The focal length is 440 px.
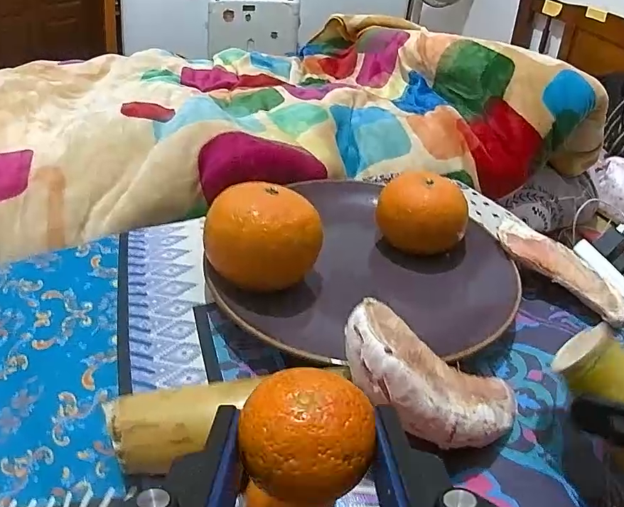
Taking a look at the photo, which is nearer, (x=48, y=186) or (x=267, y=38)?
(x=48, y=186)

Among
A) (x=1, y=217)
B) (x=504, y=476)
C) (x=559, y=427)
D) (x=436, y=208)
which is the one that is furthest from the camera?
(x=1, y=217)

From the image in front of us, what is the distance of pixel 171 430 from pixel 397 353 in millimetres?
90

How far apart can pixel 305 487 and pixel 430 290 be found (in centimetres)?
19.1

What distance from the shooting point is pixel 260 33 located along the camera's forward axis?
5.107ft

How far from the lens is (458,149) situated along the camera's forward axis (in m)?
0.612

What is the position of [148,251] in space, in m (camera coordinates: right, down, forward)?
(-0.113, -0.003, 0.288)

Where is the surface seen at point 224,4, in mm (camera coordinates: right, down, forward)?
(-330, -979, 1485)

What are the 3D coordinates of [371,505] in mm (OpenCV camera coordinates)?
(24, 101, 154)

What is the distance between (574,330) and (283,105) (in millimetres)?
525

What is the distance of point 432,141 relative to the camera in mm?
609

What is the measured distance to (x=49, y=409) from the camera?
17.8 centimetres

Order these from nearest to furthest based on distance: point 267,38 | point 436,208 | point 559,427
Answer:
point 559,427 → point 436,208 → point 267,38

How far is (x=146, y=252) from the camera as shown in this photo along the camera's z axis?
28.8 centimetres

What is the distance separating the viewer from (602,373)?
0.154 m

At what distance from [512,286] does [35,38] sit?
2701 mm

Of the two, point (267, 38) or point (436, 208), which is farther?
point (267, 38)

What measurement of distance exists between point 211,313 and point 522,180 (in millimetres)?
568

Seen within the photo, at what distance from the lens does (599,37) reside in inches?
43.85

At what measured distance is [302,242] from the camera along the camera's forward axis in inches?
9.03

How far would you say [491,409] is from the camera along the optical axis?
16.5 centimetres

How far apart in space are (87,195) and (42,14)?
229.7 centimetres

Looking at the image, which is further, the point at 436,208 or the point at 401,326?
the point at 436,208
